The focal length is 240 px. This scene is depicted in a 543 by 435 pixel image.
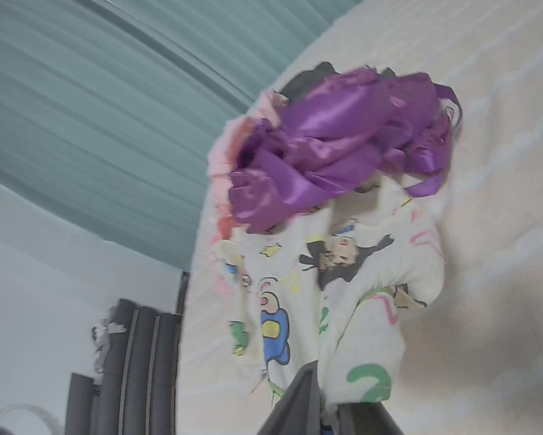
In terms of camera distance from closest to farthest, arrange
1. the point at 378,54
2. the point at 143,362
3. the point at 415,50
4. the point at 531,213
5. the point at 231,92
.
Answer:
the point at 531,213 < the point at 415,50 < the point at 378,54 < the point at 231,92 < the point at 143,362

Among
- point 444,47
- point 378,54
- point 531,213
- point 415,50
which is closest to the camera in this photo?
point 531,213

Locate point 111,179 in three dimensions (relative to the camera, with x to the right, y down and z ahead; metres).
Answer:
(-1.171, -0.288, 1.612)

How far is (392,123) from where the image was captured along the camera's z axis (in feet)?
0.602

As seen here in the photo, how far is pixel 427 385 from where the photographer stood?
0.113m

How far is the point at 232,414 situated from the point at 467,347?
1.014ft

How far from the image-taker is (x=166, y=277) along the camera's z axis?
2076 millimetres

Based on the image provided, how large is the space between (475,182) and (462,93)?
0.127m

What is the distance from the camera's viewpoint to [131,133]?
143.1cm

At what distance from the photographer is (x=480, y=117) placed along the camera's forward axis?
0.542ft

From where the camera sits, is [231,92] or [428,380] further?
[231,92]

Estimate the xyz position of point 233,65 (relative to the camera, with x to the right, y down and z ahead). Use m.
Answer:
(-0.237, -0.831, 1.219)

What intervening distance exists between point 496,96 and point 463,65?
0.085m

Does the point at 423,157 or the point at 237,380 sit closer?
the point at 423,157

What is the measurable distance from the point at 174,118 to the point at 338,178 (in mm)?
1499

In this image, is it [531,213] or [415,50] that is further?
[415,50]

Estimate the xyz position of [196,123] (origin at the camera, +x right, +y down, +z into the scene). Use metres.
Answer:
(-0.472, -0.575, 1.436)

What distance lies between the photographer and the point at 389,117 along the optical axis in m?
0.180

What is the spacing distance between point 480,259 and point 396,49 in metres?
0.415

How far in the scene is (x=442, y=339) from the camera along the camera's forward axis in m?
0.121

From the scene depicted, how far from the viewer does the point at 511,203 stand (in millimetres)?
118

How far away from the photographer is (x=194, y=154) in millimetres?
1579

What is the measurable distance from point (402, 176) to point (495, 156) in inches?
3.55
